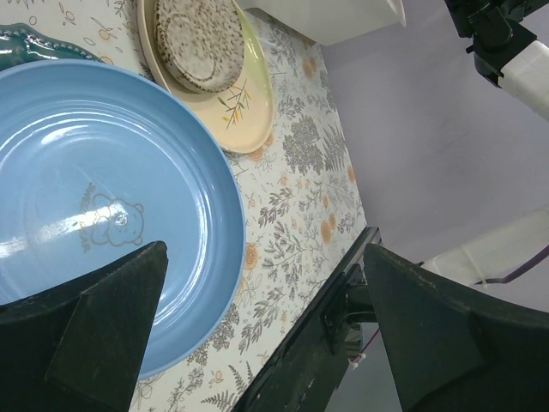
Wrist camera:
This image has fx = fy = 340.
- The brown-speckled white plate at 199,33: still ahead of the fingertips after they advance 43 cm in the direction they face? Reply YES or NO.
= NO
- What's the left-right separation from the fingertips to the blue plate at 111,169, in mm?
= 106 left
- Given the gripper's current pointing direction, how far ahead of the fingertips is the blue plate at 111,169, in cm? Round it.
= 9
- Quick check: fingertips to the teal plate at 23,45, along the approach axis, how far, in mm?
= 114
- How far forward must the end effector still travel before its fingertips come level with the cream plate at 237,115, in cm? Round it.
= 25
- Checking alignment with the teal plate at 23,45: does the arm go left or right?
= left
